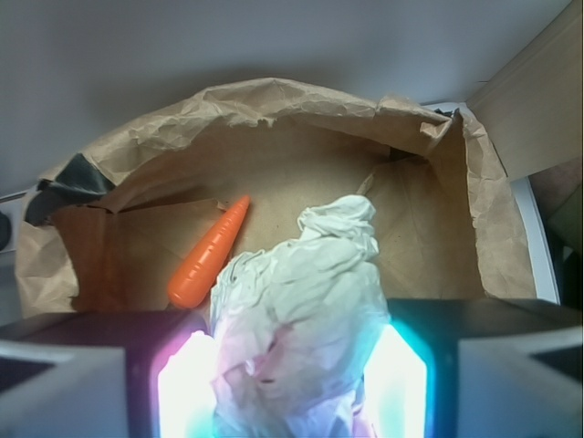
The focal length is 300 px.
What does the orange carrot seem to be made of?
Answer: It seems to be made of smooth plastic.
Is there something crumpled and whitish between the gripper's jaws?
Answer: Yes, a crumpled whitish bundle is between the jaws.
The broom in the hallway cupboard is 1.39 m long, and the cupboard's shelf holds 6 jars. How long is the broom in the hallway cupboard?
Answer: 1.39 m
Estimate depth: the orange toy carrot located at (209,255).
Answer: roughly 22.5 cm
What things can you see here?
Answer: I can see an orange toy carrot, a crumpled whitish bundle, an open brown paper bag and the gripper's lit jaws.
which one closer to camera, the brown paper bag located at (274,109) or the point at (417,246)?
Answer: the brown paper bag located at (274,109)
